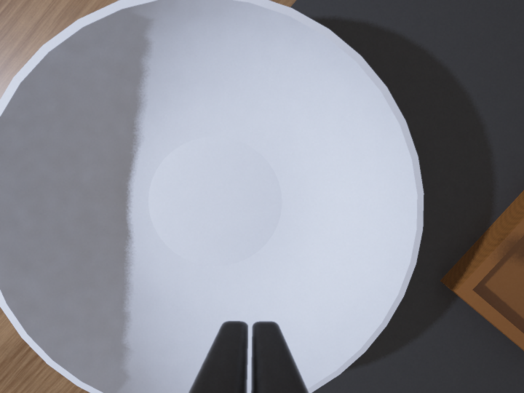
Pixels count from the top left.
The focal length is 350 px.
How far laterally do the gripper fingers have to travel to be aligned with the bowl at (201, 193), in centimeters? Reply in plain English. The side-to-side move that centers the gripper on the bowl is 2.9 cm to the left.
am I lined up on the point at (233, 124) to within 1.9 cm
Answer yes or no. no
Give me the depth of the bowl. Use centimeters. Reply in plain English. The scene depth at the bowl is 20.3 cm.
In image terms, is the point at (181, 14) left of the end effector? Answer yes or no. yes
How far in front of the tool tip does the point at (233, 124) sit along the approach axis, ignoring sideways offset, in centimeters? Reply in plain English. The fingertips would come level with the point at (233, 124) after a forward move of 12.8 cm.
Report fingertip-to-point at (477, 290) range. Use centimeters. Reply in plain English. Measured from the fingertips, the point at (477, 290) is 21.0 cm away.
